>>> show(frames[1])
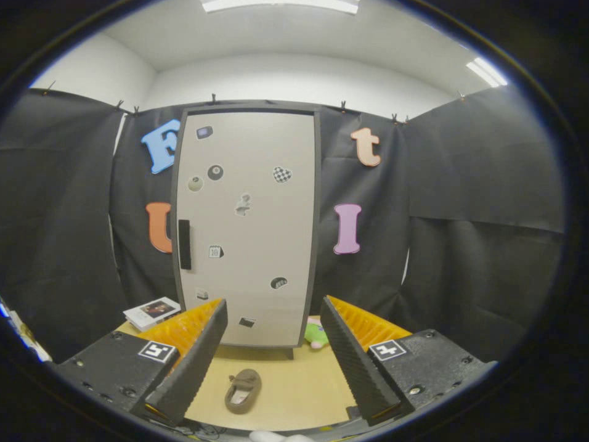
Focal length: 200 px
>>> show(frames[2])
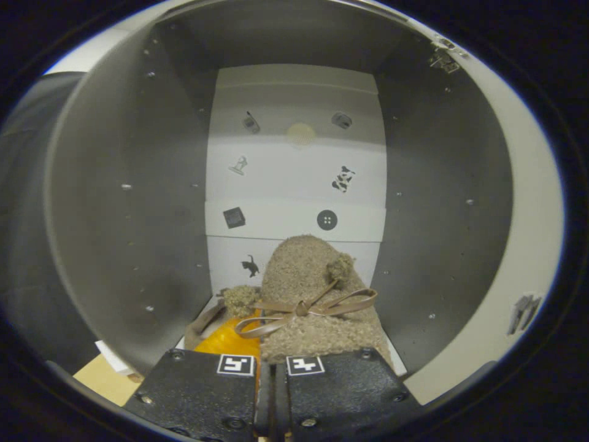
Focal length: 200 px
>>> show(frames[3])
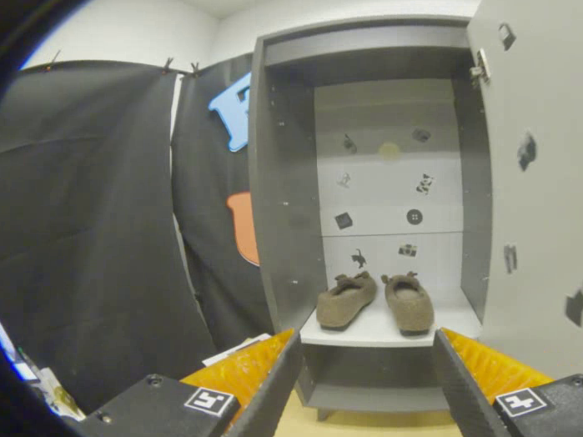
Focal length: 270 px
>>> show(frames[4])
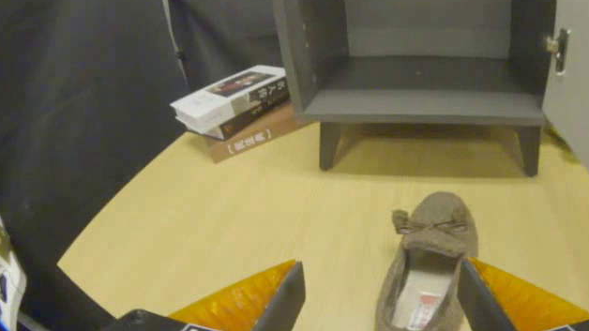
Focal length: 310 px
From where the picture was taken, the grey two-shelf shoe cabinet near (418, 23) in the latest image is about 52.7cm away.
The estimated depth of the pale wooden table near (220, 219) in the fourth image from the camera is 46.5cm.
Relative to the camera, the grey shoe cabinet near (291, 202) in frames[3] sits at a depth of 55.8cm.
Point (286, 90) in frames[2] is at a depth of 34.6cm.
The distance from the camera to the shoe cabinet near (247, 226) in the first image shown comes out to 50.3cm.
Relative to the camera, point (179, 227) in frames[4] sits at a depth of 46.8cm.
